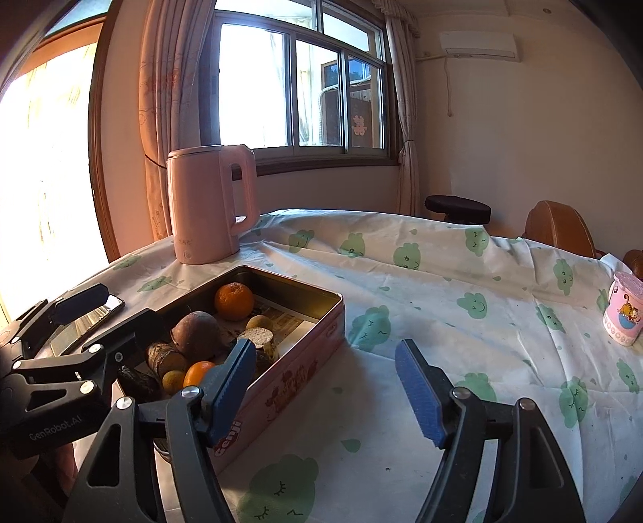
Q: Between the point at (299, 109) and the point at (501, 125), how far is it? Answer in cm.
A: 184.4 cm.
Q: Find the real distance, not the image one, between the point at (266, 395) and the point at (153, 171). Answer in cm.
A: 103.1 cm.
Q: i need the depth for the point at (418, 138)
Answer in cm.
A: 209.4 cm.
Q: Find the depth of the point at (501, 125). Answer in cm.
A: 150.9 cm.
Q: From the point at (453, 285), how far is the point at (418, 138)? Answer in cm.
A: 239.5 cm.
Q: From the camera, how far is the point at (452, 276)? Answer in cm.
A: 33.8 cm.
